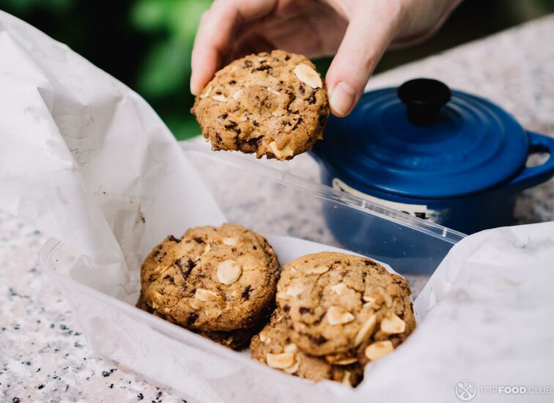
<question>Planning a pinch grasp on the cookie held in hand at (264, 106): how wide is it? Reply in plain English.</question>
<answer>Somewhere near 66 mm.</answer>
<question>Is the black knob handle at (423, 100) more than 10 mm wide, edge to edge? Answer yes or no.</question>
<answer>yes</answer>
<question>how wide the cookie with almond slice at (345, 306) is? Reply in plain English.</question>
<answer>I'd estimate 62 mm.</answer>
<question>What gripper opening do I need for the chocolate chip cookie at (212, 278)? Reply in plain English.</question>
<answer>roughly 67 mm</answer>
